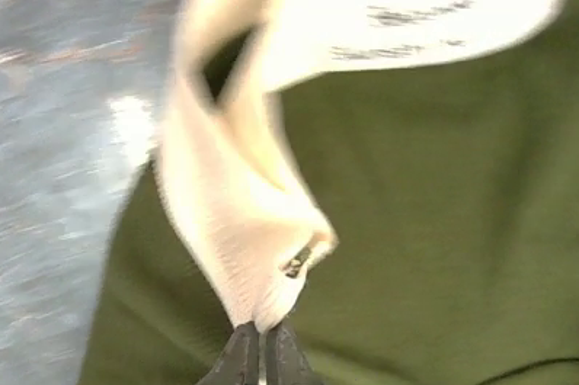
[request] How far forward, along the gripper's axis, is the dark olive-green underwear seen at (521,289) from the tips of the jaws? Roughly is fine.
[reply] 3 centimeters.
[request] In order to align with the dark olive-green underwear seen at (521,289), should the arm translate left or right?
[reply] right
